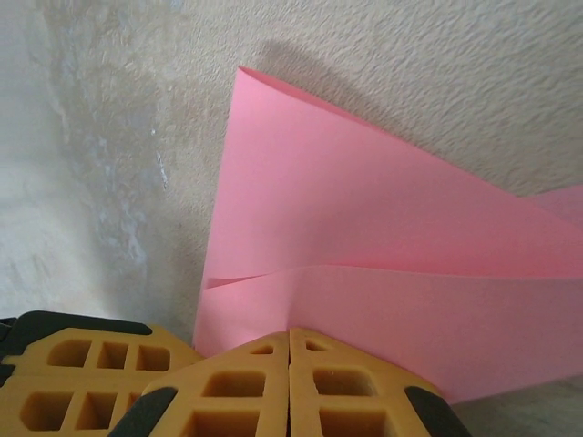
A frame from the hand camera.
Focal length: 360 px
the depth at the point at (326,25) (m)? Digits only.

0.064

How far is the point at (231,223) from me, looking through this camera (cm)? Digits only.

9.3

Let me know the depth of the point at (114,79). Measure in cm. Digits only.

11.5

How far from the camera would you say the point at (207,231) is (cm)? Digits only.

10.6

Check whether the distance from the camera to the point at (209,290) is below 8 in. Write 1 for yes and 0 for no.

1

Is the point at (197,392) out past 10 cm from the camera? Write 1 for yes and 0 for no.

0

